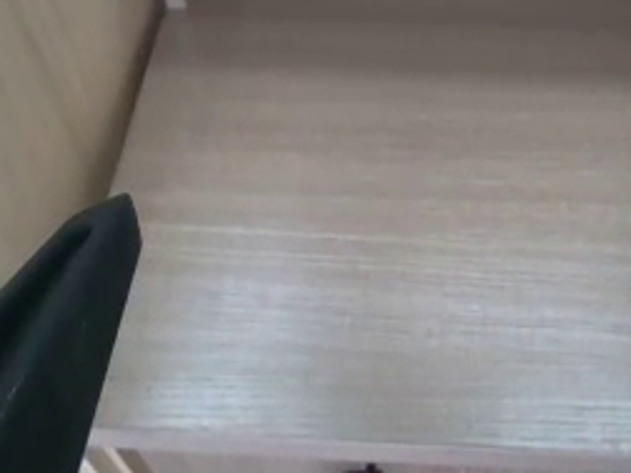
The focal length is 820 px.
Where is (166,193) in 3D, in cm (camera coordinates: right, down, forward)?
(-8.0, -2.2, 45.7)

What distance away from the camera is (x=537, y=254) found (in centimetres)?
42.5

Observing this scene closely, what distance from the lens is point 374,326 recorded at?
0.41 meters

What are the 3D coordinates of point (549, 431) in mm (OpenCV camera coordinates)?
(106, 89, 370)

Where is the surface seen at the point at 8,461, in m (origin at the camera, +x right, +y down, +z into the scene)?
(-0.031, 0.023, 0.087)

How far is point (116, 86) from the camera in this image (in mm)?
496

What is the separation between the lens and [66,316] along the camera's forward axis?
101 mm

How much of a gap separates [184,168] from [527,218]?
0.19 meters

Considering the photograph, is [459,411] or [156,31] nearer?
[459,411]

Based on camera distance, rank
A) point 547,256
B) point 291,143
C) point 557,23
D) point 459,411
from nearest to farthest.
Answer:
point 459,411 → point 547,256 → point 291,143 → point 557,23

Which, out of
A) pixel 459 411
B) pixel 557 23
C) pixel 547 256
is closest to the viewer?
pixel 459 411

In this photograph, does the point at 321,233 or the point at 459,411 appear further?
the point at 321,233

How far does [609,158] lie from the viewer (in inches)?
18.19

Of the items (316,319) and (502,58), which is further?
(502,58)

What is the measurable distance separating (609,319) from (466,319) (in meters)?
0.07

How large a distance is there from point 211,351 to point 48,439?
12.11 inches

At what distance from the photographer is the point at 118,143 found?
50.6cm

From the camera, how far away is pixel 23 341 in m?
0.10

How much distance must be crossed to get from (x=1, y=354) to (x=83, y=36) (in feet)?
1.26

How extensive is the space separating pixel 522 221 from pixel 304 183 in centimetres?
11.9

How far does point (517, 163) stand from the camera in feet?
1.51

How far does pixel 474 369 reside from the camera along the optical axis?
15.30 inches

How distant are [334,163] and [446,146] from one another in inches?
2.56
